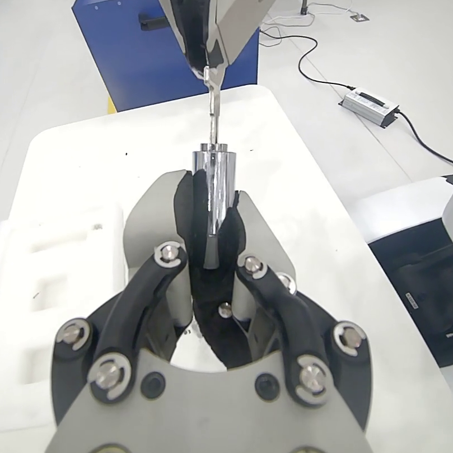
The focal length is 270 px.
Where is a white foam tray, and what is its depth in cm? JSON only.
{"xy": [50, 273], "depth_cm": 39.7}
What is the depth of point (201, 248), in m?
0.109
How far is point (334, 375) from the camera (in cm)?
6.5
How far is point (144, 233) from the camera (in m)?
0.095
